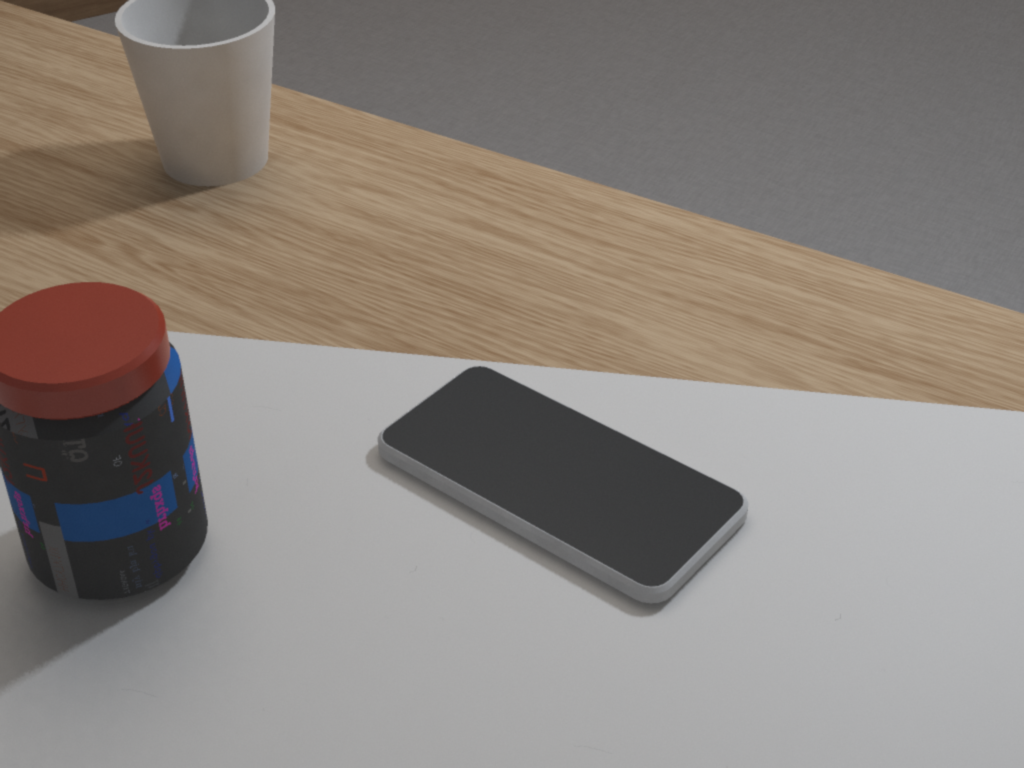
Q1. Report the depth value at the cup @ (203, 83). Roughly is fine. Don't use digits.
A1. Seventy-three centimetres.

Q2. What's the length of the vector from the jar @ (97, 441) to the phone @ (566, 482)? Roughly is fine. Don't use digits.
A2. Eighteen centimetres.

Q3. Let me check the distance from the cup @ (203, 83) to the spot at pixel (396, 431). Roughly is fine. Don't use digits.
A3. Twenty-three centimetres.

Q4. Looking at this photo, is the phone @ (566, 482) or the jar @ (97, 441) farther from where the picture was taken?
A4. The phone.

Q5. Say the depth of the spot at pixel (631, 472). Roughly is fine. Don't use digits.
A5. Fifty-nine centimetres.

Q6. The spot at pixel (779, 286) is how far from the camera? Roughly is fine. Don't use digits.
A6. Seventy centimetres.

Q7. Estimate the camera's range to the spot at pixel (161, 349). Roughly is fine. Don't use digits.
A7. Fifty centimetres.

